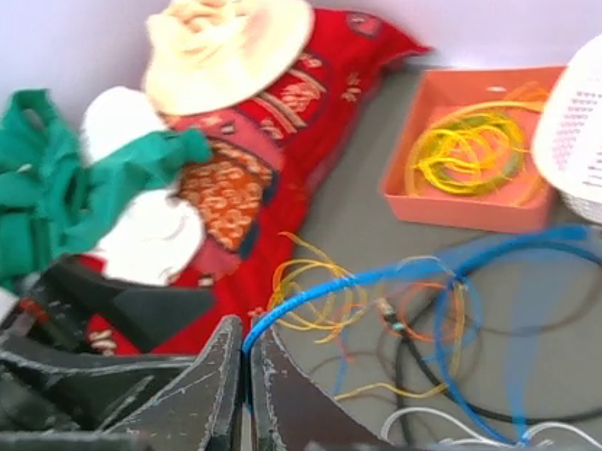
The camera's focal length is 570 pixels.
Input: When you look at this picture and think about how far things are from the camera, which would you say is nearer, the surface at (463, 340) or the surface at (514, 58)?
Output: surface at (463, 340)
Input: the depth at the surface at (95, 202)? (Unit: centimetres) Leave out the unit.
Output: 65.4
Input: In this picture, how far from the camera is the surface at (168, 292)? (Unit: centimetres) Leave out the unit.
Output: 41.3
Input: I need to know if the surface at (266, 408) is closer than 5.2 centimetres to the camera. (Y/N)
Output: N
